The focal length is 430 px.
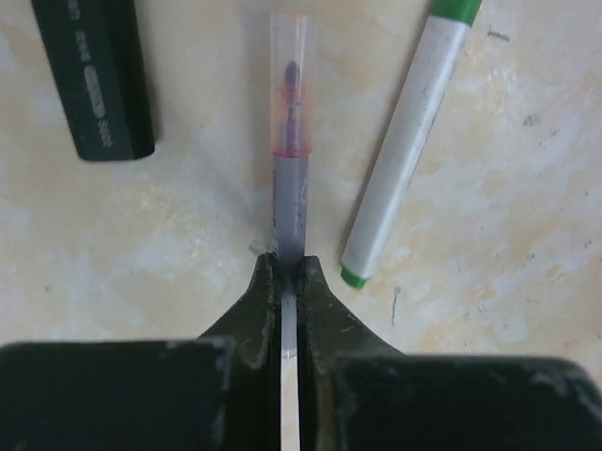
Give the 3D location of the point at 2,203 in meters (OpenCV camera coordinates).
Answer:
(-0.103, -0.008, 0.144)

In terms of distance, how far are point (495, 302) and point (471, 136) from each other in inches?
2.89

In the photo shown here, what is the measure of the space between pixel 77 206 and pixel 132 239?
0.02m

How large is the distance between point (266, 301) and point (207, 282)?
0.07 m

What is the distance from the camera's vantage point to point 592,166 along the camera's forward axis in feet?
0.49

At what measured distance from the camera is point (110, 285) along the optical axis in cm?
16.2

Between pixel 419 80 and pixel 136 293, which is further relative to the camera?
pixel 136 293

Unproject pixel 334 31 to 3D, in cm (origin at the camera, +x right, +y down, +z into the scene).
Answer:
(1.0, -5.8, 12.5)

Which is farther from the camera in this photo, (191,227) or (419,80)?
(191,227)

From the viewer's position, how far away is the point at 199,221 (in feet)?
0.50

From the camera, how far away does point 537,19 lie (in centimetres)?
12.6

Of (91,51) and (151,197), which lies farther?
(151,197)

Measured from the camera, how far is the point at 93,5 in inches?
4.15

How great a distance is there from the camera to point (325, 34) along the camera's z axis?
0.409 ft

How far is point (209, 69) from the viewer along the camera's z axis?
5.03 inches

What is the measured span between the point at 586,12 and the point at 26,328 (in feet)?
0.74

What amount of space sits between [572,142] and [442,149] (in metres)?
0.04

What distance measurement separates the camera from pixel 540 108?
139 millimetres

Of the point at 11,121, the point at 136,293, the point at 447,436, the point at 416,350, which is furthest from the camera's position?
the point at 416,350

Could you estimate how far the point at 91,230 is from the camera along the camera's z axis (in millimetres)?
150

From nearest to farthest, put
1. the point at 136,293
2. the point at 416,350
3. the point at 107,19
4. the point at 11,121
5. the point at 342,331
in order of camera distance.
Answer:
the point at 342,331 < the point at 107,19 < the point at 11,121 < the point at 136,293 < the point at 416,350

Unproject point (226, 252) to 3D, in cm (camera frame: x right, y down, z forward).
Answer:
(-2.8, 1.0, 15.8)
